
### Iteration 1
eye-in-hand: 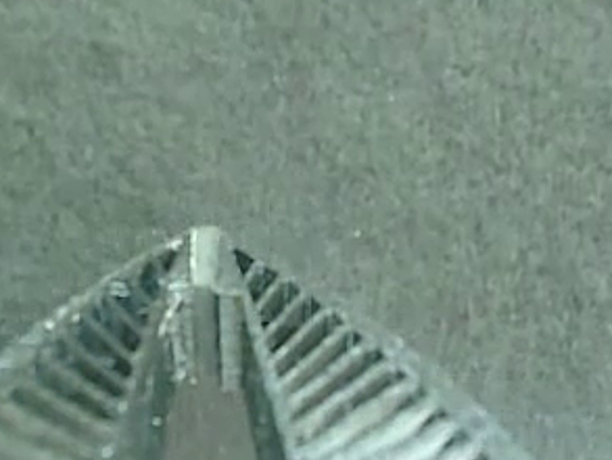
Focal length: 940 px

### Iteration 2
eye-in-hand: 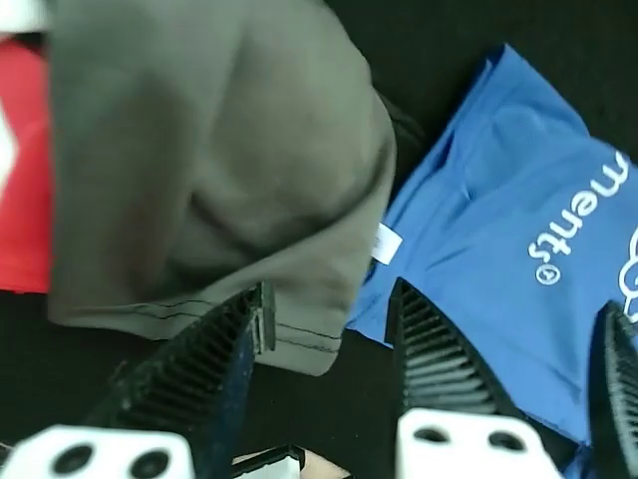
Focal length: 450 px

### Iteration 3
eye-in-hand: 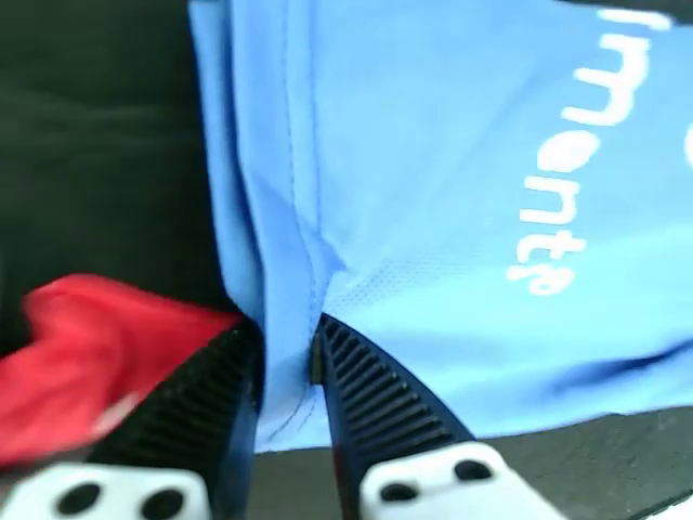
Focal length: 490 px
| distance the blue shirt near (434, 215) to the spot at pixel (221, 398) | 83 mm. |
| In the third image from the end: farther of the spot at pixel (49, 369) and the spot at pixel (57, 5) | The spot at pixel (57, 5). |
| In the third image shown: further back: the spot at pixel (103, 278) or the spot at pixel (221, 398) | The spot at pixel (103, 278). |
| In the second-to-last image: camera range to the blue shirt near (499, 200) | 253 mm. |
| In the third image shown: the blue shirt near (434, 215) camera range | 150 mm. |
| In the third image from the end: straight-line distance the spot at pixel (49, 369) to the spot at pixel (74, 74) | 84 mm. |
